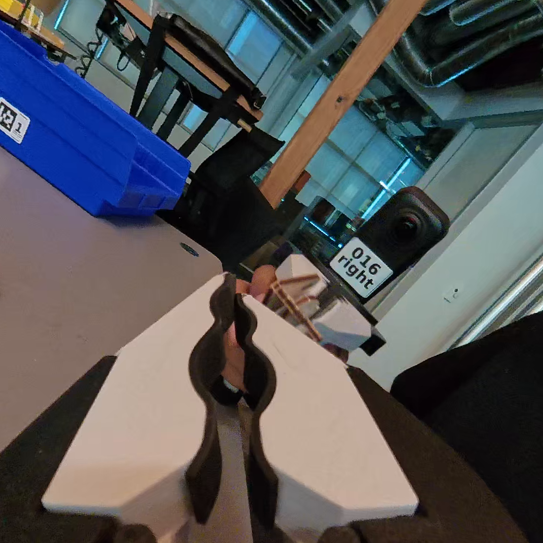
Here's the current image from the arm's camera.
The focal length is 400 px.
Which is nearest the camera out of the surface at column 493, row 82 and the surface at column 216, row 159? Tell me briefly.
Looks like the surface at column 216, row 159.
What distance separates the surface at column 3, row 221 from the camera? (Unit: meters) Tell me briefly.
0.31 m from the camera.
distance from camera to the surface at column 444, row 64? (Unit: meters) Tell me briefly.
About 3.77 m from the camera.
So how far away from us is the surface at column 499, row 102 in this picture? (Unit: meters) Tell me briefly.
Approximately 3.69 m.
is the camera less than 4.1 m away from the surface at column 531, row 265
Yes
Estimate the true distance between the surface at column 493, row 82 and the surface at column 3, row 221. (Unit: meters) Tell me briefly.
I'd say 4.48 m.
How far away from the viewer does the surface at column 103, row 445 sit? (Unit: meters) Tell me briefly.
Around 0.07 m.
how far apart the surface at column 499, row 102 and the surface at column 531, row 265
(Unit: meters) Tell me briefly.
roughly 1.57 m
